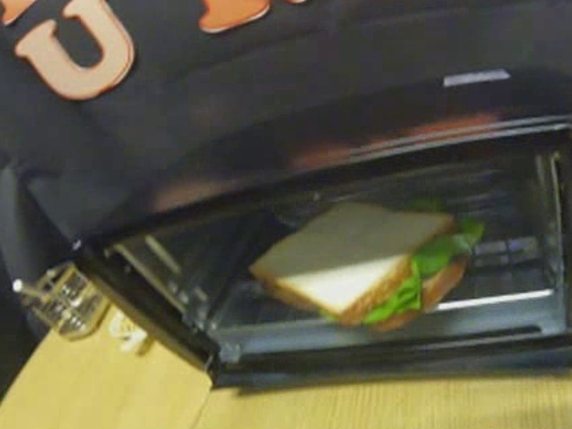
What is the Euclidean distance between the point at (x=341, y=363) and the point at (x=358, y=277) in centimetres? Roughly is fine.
9cm

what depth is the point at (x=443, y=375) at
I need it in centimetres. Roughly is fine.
28cm

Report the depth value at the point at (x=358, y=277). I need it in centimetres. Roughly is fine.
28cm

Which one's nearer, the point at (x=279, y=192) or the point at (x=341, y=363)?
The point at (x=279, y=192)

